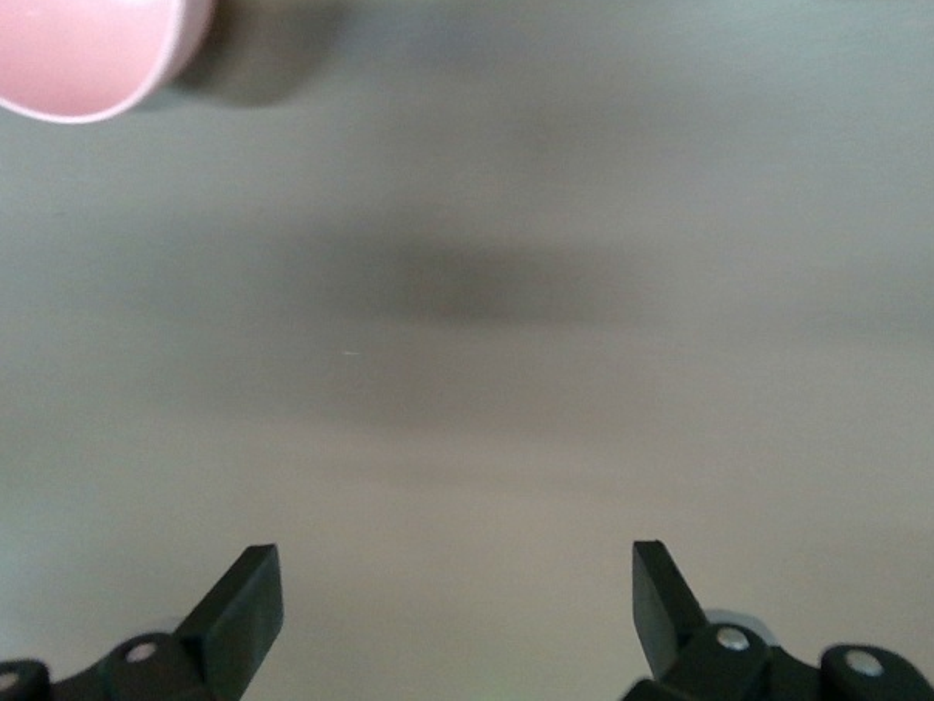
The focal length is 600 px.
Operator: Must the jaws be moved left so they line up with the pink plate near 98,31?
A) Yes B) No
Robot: A) Yes
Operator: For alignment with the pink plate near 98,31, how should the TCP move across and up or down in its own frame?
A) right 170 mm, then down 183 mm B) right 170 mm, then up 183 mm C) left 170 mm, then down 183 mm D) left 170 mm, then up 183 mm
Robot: D) left 170 mm, then up 183 mm
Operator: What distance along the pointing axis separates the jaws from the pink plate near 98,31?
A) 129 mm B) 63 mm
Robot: A) 129 mm
